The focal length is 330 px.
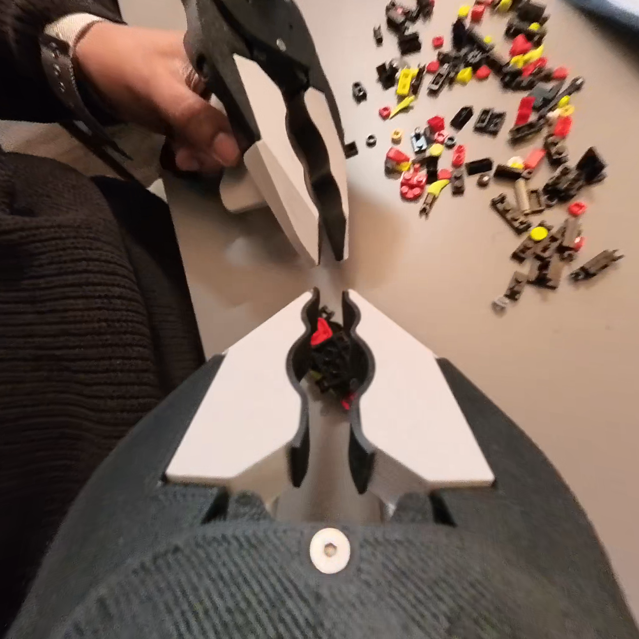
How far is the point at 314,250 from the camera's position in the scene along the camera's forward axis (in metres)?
0.18

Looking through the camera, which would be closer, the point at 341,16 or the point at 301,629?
the point at 301,629

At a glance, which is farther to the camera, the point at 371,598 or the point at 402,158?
the point at 402,158

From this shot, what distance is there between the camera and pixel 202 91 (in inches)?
7.30

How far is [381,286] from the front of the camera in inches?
8.26

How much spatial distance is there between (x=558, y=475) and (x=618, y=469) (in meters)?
0.14

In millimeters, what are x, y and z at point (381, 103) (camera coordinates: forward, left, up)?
(249, -48, 163)

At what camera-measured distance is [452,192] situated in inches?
8.46

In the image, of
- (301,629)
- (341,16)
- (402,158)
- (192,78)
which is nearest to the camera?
(301,629)

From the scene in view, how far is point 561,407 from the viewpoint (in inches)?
6.69

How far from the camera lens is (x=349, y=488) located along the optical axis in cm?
18.1

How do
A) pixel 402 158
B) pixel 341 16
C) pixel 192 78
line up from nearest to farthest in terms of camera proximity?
pixel 192 78 → pixel 402 158 → pixel 341 16

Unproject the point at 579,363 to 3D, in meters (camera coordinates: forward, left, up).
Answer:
(0.174, -0.142, -0.024)

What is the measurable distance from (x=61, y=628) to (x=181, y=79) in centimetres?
22.2

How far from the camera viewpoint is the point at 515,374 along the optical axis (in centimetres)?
17.9

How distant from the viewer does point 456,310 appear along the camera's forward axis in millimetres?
196

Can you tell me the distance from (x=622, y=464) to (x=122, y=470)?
0.701 ft

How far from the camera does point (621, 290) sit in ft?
0.59

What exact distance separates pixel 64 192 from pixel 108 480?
8.29 inches

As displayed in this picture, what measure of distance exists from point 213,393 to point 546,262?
193 mm

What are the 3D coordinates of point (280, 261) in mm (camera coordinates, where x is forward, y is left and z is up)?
(230, 26, 40)

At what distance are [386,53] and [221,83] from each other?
0.18 metres
